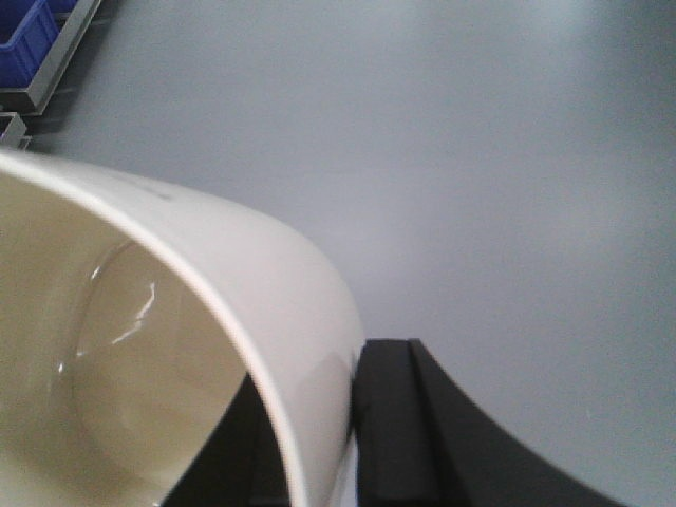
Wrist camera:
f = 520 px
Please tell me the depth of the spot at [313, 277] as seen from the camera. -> 12 centimeters
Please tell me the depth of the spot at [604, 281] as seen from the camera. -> 130 centimeters
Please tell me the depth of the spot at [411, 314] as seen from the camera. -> 115 centimeters
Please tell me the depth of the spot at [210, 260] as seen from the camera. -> 9 centimeters
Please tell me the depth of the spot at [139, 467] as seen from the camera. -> 16 centimeters
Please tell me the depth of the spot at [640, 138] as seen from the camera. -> 148 centimeters
